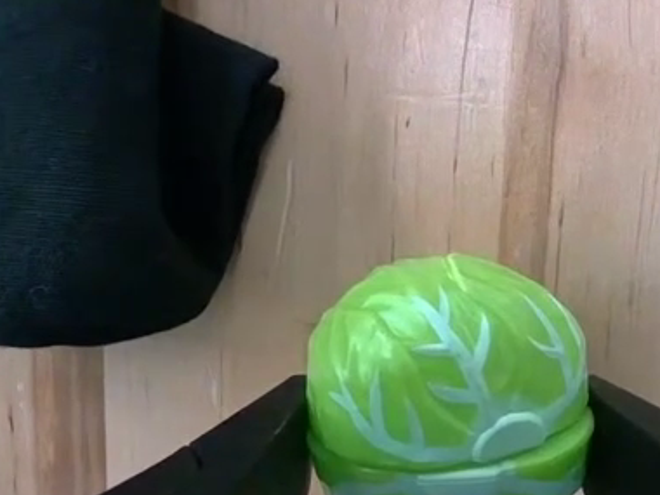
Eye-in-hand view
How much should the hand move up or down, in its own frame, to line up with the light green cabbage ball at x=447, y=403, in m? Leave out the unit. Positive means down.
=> -0.017
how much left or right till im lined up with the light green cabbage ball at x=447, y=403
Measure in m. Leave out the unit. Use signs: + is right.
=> -0.004
